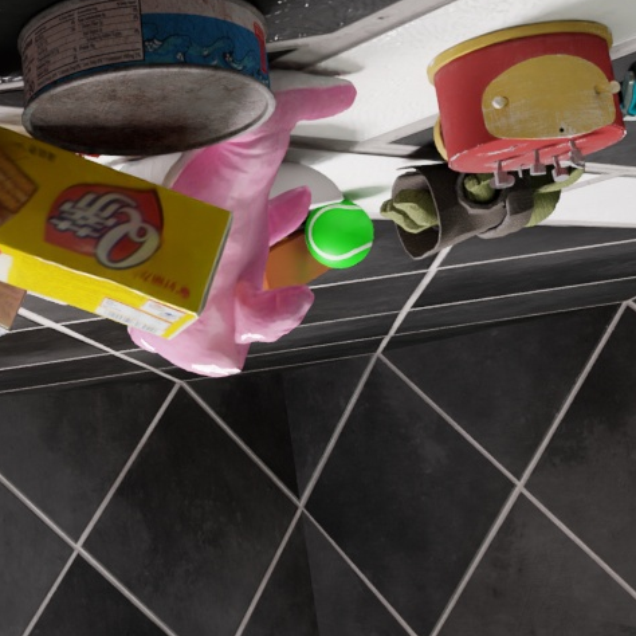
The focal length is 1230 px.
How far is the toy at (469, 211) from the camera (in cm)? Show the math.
Edges: (390, 220), (582, 170)
Actual size ≈ 16.7 cm
Apparent size = sqrt((582 - 390)^2 + (220 - 170)^2) = 198 px
Distance = focal length * actual size / apparent size = 1230 * 16.7 / 198 = 103.7 cm
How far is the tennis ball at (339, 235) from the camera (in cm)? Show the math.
Edges: (304, 233), (374, 233)
Actual size ≈ 6.7 cm
Apparent size = 374 - 304 = 70 px
Distance = focal length * actual size / apparent size = 1230 * 6.7 / 70 = 117.7 cm
